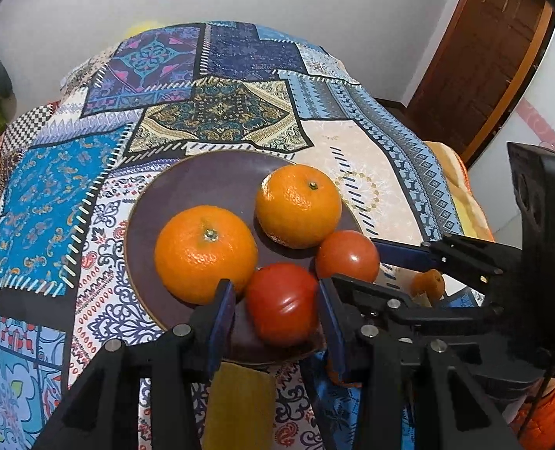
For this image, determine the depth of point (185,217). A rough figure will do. Approximately 13 cm
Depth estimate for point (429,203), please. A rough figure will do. Approximately 25 cm
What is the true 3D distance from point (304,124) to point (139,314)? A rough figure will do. Approximately 32 cm
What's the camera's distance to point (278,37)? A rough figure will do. Approximately 44 cm
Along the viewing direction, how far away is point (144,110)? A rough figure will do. Approximately 29 cm
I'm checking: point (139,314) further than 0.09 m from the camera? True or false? True
